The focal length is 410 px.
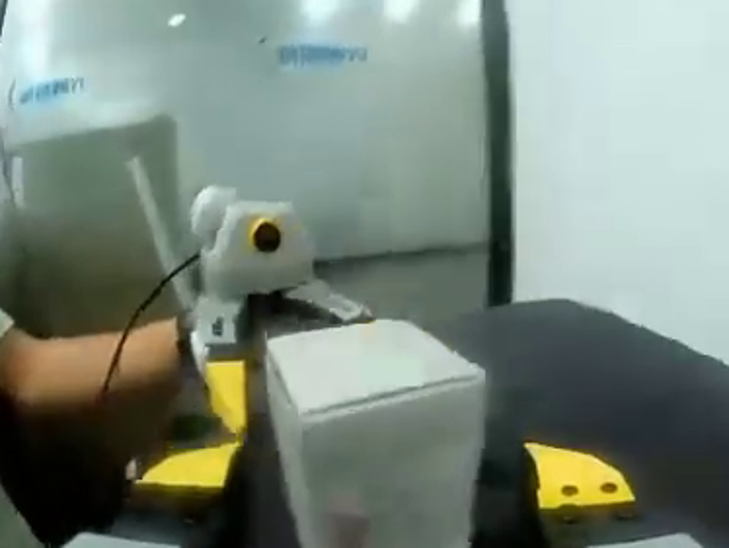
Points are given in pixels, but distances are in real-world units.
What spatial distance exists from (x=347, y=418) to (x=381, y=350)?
43mm

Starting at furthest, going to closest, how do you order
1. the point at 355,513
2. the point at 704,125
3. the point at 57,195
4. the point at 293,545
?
the point at 57,195 → the point at 704,125 → the point at 293,545 → the point at 355,513

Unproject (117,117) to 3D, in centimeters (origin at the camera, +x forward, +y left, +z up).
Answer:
(74.8, 55.1, 33.7)

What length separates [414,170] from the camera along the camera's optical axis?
0.91 metres

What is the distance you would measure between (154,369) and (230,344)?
16.7 cm

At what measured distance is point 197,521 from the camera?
0.07 metres

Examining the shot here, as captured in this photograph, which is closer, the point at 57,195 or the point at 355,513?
the point at 355,513

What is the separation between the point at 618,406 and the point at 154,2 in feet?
3.65

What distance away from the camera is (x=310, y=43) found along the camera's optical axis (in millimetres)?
789

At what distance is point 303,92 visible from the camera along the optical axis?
0.82 meters

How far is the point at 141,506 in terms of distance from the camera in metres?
0.07

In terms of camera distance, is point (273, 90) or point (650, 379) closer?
point (650, 379)

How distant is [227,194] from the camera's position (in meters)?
0.30

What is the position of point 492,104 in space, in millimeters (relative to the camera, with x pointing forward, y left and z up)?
(890, -301, 404)

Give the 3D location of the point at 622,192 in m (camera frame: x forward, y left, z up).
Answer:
(0.585, -0.432, 0.135)

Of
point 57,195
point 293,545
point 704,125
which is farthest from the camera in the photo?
point 57,195

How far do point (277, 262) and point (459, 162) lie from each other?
74.0 centimetres

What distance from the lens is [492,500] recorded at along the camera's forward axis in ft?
0.92

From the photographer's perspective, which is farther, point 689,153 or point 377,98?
point 377,98

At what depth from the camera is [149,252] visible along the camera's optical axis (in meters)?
0.84

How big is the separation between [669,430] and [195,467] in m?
0.42

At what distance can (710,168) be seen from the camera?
0.40 m

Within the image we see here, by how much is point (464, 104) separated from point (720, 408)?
0.81 meters
